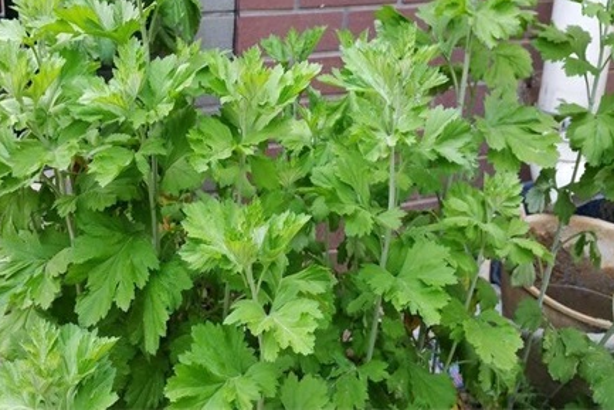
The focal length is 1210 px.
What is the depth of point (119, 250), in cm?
174.0
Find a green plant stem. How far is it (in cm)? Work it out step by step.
Location: (383, 256)
Edges: (369, 361), (394, 148)
Span in pixels = √((394 − 369)² + (361 − 148)²) = 214 px
Actual span ≈ 31.3 cm
Distance = focal length × actual span / span in pixels = 1210 × 31.3 / 214 = 177.0 cm
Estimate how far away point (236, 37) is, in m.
2.43
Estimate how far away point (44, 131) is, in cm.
174.7
